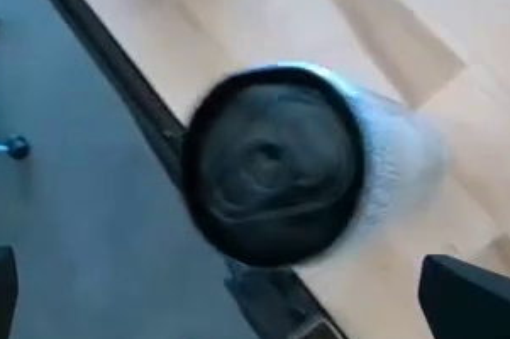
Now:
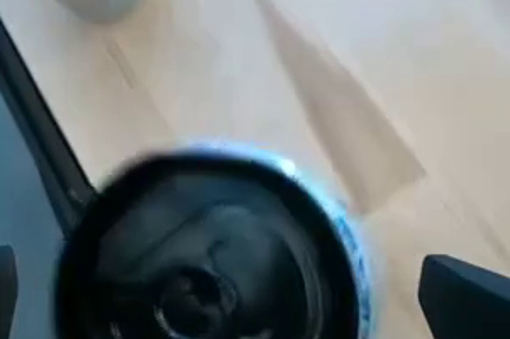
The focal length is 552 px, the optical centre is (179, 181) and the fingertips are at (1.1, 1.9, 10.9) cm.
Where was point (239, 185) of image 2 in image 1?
[287, 85]
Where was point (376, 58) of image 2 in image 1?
out of view
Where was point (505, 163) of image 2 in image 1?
out of view
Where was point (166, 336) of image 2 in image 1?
[252, 189]
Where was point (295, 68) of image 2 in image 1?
out of view
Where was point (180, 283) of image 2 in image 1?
[259, 155]
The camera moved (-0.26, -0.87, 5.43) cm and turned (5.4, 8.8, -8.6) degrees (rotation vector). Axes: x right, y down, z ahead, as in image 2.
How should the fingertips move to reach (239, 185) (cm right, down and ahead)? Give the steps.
In image 1: (287, 85)
Lens distortion: small
Corrected for the turn = (287, 85) rotated by (-5.4, -8.8, 8.6) degrees = (209, 150)
Parallax in y = 150 - 185 = -35 px
Pixels from centre = 150 - 181 = -31 px
Depth = (focal length × move down - pixels from centre × move ahead) / parallax = (552 × (-0.87) - (-31) × 5.43) / (-35) = (-480.24 - (-168.33)) / (-35) = -311.91 / (-35) = 8.9 cm
Right of the camera = (x - centre x) × depth / focal length = (239 - 179) × 8.9 / 552 = 1.0 cm
Down from the camera = (y - centre y) × depth / focal length = (185 - 181) × 8.9 / 552 = 0.1 cm
Offset = (right, down, depth) - fingertips = (1.0, 0.1, 8.9) - (1.1, 1.9, 10.9) = (-0.1, -1.8, -2.0) cm
Between the fingers? no
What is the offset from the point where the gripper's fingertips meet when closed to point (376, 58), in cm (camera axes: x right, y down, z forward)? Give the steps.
In image 1: out of view, so can't triangulate
Estimated depth ≈ 23.6 cm
Right of the camera = (x - centre x) × depth / focal length = (376 - 179) × 23.6 / 552 = 8.4 cm
Down from the camera = (y - centre y) × depth / focal length = (58 - 181) × 23.6 / 552 = -5.3 cm
Offset = (right, down, depth) - fingertips = (8.4, -5.3, 23.6) - (1.1, 1.9, 10.9) = (7.3, -7.2, 12.7) cm
Between the fingers? no
